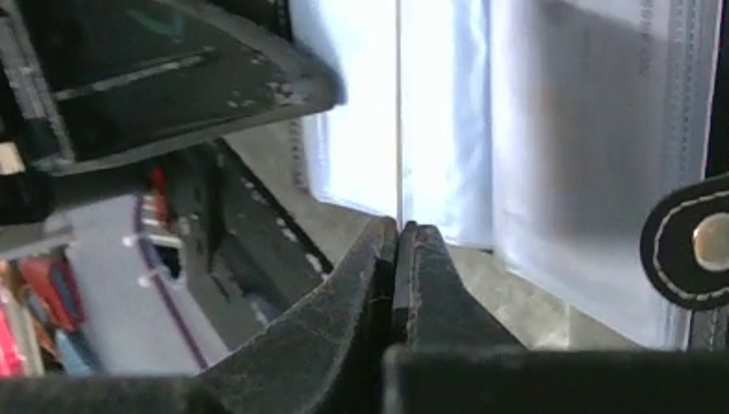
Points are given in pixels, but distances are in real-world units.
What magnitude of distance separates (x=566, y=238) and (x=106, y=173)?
0.335 meters

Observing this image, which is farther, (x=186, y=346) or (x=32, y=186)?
(x=186, y=346)

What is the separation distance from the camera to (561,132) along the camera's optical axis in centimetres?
18.4

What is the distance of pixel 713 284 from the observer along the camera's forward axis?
0.128 m

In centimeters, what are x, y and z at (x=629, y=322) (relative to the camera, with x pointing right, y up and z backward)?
(6.1, -2.6, -18.2)

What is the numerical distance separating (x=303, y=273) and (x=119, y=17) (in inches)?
6.13

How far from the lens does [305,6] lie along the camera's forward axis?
24.4 centimetres

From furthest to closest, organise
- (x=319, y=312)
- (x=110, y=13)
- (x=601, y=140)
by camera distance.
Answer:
(x=110, y=13), (x=601, y=140), (x=319, y=312)

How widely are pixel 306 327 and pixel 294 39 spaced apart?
6.86 inches

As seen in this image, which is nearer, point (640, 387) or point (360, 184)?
point (640, 387)

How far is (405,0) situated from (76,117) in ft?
0.342

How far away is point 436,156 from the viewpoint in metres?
0.228

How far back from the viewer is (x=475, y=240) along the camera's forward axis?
0.229m

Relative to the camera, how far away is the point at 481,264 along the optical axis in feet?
0.797

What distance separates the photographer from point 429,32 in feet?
0.699

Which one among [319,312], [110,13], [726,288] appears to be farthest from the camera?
[110,13]

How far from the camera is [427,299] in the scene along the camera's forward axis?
10.2 centimetres

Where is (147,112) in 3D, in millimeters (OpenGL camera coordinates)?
(-66, 29, -251)

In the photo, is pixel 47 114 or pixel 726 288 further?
pixel 47 114

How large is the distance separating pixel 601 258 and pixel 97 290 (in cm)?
67.2

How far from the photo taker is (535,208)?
7.88 inches

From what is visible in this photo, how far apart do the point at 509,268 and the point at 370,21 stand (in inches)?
3.16

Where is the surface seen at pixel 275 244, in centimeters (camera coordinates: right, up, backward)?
(-4.0, -1.7, -38.3)
